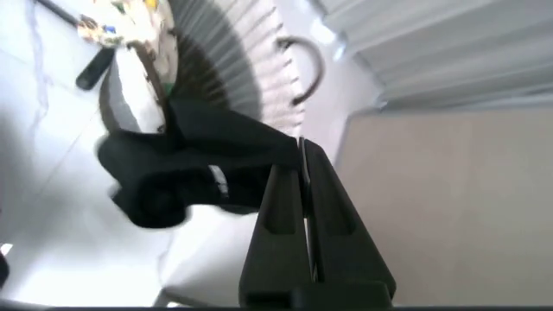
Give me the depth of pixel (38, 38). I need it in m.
~0.708 m.

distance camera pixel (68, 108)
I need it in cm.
~74.2 cm.

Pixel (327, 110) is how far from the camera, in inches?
~55.4 in.

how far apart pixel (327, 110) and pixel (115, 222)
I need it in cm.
~103.6 cm.

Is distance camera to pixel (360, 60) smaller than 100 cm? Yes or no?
No.

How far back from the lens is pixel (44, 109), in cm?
~71.0 cm.

